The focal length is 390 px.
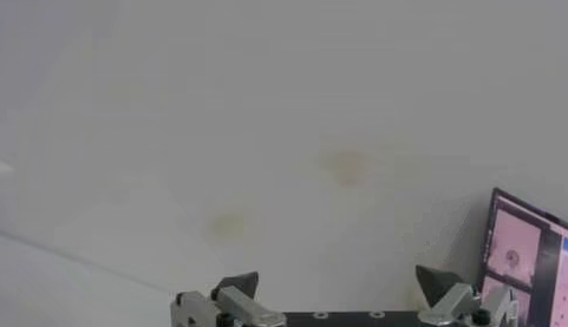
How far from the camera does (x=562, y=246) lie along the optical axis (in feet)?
2.33

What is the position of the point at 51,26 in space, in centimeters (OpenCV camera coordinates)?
(-34.6, -20.4, 62.8)

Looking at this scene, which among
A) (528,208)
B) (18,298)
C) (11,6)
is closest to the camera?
(18,298)

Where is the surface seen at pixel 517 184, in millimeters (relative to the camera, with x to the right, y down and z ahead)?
(470, 42, 737)

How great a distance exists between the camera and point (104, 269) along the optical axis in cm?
64.6

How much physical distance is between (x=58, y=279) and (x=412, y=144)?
0.60m

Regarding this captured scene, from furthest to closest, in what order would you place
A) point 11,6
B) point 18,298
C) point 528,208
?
point 528,208 > point 11,6 > point 18,298

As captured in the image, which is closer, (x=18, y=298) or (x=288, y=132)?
(x=18, y=298)

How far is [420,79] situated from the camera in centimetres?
69.6

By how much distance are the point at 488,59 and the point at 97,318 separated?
0.76 meters

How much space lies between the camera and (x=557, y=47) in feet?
2.36

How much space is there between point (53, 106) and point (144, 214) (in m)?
0.21

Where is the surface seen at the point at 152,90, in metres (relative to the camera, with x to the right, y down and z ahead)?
(-0.206, -0.115, 0.648)

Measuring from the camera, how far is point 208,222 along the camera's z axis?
2.202 feet

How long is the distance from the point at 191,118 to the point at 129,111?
95 millimetres

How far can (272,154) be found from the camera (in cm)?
67.5

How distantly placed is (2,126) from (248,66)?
1.242 feet

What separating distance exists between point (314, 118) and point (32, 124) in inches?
17.22

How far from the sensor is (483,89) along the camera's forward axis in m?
0.71

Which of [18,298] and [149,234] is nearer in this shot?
[18,298]

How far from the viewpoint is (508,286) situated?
0.66 m

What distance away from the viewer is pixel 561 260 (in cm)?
70.1
